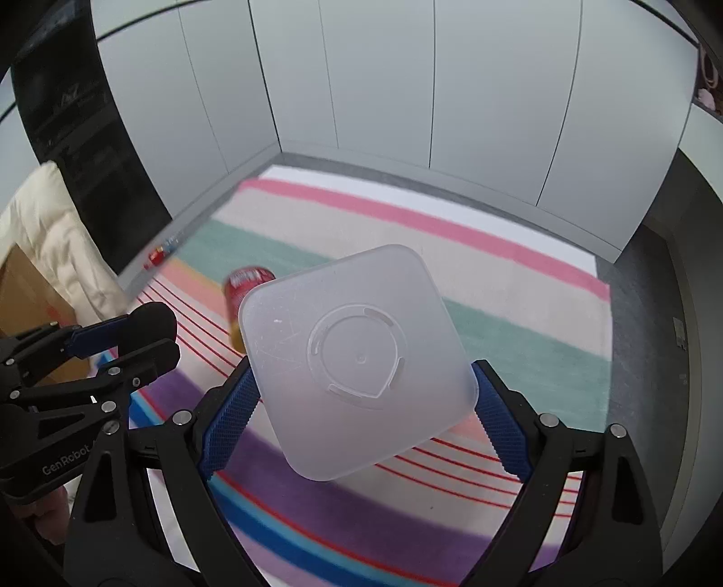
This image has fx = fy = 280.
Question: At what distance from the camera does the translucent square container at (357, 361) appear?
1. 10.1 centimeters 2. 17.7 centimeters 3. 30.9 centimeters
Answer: 1

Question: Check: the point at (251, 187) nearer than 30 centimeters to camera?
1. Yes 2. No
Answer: 2

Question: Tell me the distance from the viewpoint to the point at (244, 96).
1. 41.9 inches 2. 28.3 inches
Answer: 1

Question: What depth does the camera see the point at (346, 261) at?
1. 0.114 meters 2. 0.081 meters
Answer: 1

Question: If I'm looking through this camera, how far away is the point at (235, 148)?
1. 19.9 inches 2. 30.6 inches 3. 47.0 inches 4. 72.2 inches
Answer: 3

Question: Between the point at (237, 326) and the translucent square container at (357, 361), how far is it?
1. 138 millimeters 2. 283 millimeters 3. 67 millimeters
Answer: 1

